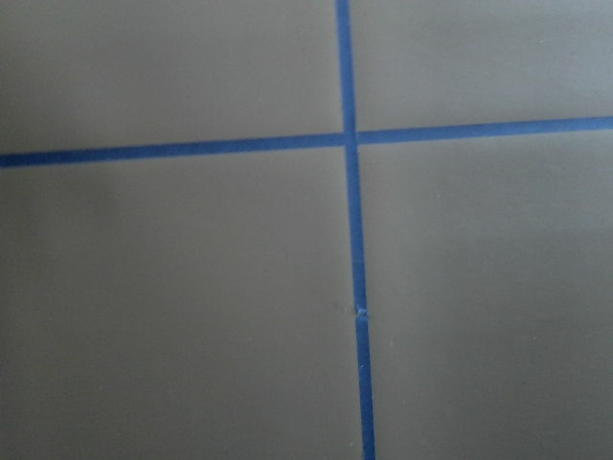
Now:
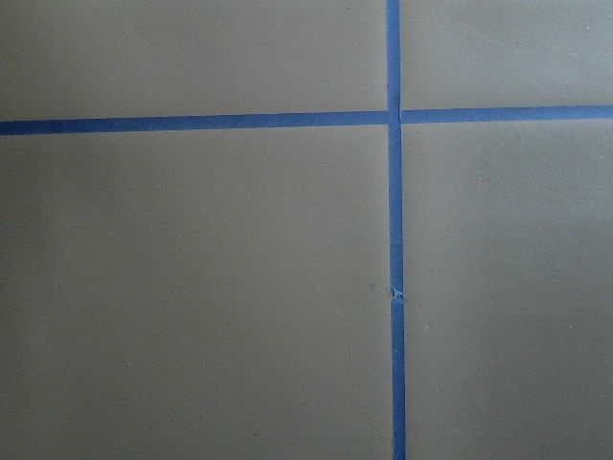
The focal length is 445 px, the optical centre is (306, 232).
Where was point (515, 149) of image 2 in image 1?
[472, 165]
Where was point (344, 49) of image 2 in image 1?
[298, 73]
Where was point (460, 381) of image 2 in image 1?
[426, 395]
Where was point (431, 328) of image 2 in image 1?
[395, 344]
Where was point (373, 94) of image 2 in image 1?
[328, 117]
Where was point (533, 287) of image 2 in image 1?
[495, 300]
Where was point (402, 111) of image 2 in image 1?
[358, 133]
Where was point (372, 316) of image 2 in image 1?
[337, 334]
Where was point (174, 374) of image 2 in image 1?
[146, 397]
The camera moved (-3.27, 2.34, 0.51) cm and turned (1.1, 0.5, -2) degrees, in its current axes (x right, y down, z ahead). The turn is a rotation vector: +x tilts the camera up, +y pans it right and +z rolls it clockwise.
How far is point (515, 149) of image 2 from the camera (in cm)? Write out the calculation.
Same point in image 1: (472, 165)
Lens distortion: small
With the camera's turn undone = (472, 165) rotated by (-1.1, -0.5, 2) degrees = (469, 180)
Disparity in x = 469 − 515 = -46 px
Pixels from centre = 469 − 306 = 163 px
Depth = (focal length × move right − pixels from centre × move ahead) ÷ disparity = (445 × (-3.27) − 163 × 0.51) ÷ (-46) = (-1455.15 − 83.13) ÷ (-46) = -1538.28 ÷ (-46) = 33.4 cm
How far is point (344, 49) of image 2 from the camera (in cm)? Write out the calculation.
Same point in image 1: (298, 73)
Lens distortion: small
With the camera's turn undone = (298, 73) rotated by (-1.1, -0.5, 2) degrees = (300, 82)
Disparity in x = 300 − 344 = -44 px
Pixels from centre = 300 − 306 = -6 px
Depth = (focal length × move right − pixels from centre × move ahead) ÷ disparity = (445 × (-3.27) − (-6) × 0.51) ÷ (-44) = (-1455.15 − (-3.06)) ÷ (-44) = -1452.09 ÷ (-44) = 33.0 cm
